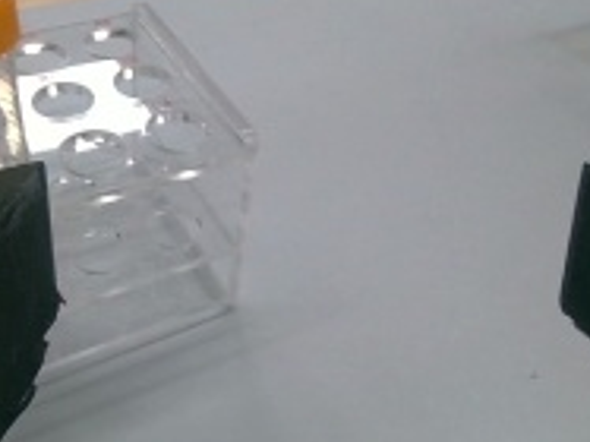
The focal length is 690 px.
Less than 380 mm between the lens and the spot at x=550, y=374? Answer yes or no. Yes
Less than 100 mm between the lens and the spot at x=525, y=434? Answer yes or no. No
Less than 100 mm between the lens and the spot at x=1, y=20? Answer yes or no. No
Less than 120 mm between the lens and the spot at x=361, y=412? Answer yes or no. No
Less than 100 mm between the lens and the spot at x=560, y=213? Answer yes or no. No
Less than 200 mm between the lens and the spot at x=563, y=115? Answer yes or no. No
